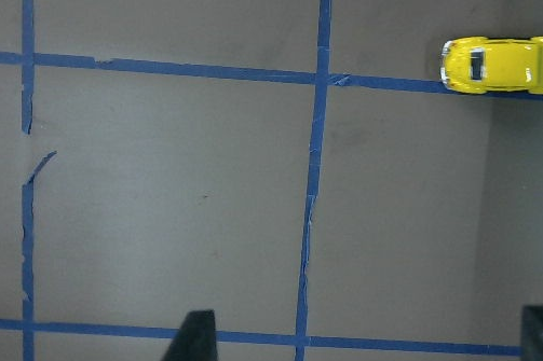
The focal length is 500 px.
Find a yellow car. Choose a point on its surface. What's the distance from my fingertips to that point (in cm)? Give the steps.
Where the fingertips would meet: pixel (365, 318), depth ≈ 16.0 cm
Yellow car: pixel (478, 65), depth ≈ 39.7 cm
Ahead = object depth − fingertip depth = 39.7 − 16.0 = 23.7 cm
Right of the fingertips ≈ 10.7 cm
Down from the fingertips ≈ -11.5 cm
Straight-line distance = √(ahead² + right² + down²) = √(23.7² + 10.7² + (-11.5)²) = 28.4 cm
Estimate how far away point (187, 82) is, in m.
0.42
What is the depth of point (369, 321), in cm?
46.2
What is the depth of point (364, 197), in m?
0.45
